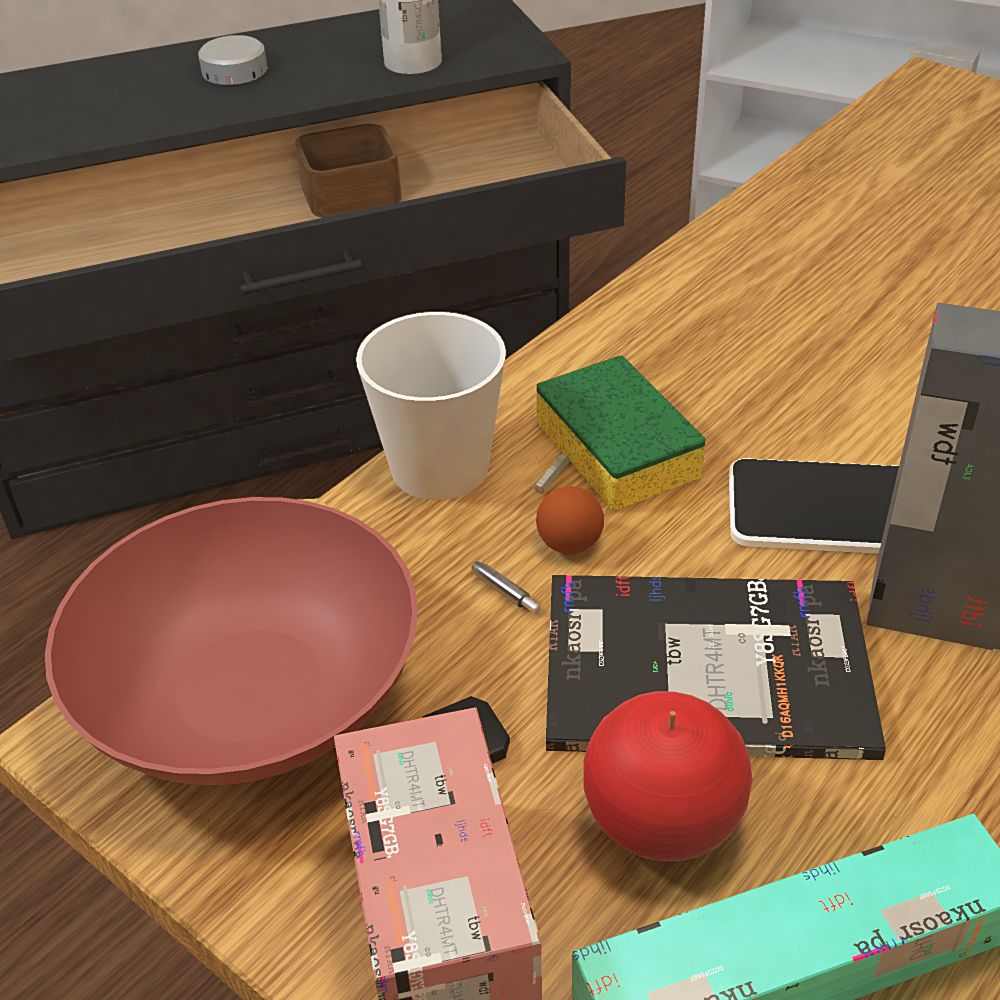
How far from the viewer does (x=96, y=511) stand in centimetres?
191.2

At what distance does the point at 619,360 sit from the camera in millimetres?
864

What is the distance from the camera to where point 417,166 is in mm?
1750

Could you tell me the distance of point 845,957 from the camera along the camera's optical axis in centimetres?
54.6

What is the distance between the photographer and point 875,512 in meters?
0.79

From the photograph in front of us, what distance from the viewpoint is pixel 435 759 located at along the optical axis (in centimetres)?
58.2

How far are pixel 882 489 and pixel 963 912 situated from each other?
0.997 feet

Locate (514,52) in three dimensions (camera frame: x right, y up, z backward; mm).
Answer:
(19, 596, -1754)

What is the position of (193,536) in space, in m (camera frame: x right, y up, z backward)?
(-0.172, -0.021, -0.741)

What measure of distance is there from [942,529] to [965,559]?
0.02m

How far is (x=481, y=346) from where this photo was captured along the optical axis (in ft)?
2.65

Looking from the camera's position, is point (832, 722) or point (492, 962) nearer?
point (492, 962)

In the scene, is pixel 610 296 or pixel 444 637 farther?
pixel 610 296

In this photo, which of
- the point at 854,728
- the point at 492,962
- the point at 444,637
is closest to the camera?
the point at 492,962

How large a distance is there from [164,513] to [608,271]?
0.93 meters

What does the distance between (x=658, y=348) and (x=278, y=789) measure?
0.43m

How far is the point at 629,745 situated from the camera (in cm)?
59.2
